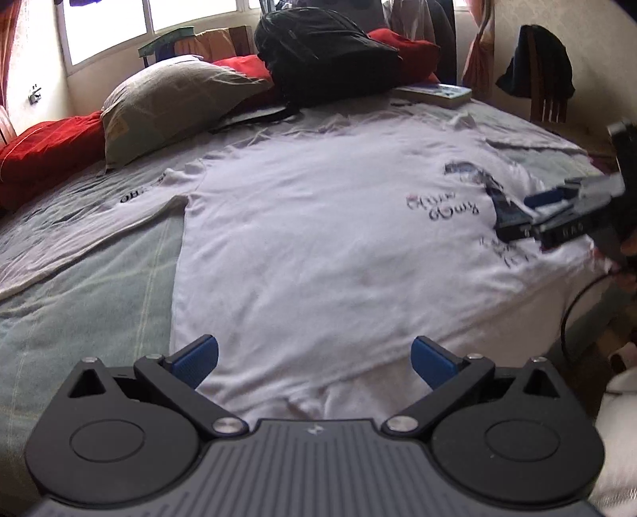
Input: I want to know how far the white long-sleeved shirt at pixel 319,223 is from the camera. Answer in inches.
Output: 8.7
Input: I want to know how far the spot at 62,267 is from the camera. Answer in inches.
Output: 9.0
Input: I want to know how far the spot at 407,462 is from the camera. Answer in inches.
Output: 1.9
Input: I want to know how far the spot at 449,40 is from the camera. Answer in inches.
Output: 57.0
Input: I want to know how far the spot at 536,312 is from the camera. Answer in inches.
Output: 6.4
